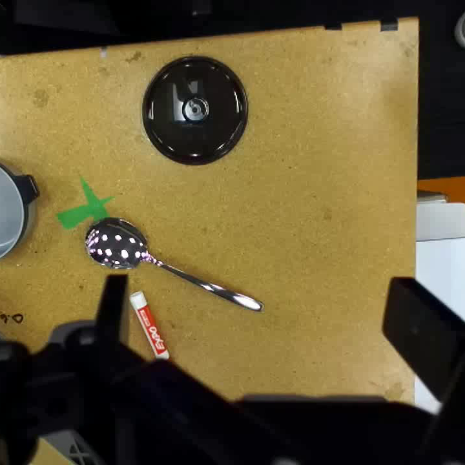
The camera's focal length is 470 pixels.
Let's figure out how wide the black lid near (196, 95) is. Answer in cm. 12.0 centimetres
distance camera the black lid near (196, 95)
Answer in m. 0.538 metres
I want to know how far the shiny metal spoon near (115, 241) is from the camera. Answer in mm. 566 millimetres
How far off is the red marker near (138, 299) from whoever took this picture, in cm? 58.9 centimetres
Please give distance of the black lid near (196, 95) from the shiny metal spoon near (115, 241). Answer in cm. 19.3 centimetres
